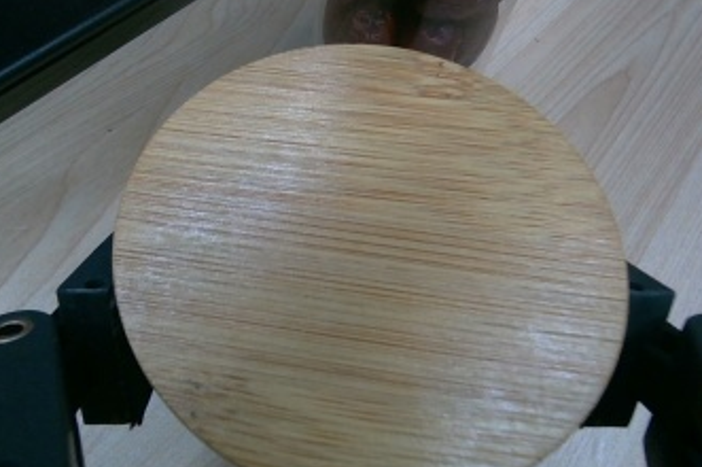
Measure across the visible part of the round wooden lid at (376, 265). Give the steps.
Real span ≈ 7.0 cm
Endpoints: (113, 265), (624, 265)
Span in pixels = 624 - 113 = 511 px
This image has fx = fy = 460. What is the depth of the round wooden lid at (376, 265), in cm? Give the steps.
Distance from the camera = focal length × real span / span in pixels = 460 × 7.0 / 511 = 6.3 cm
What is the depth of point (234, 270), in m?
0.061
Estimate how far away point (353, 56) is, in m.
0.078
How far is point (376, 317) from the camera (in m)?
0.058
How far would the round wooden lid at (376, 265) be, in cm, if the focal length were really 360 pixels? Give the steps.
Distance from the camera = focal length × real span / span in pixels = 360 × 7.0 / 511 = 4.9 cm
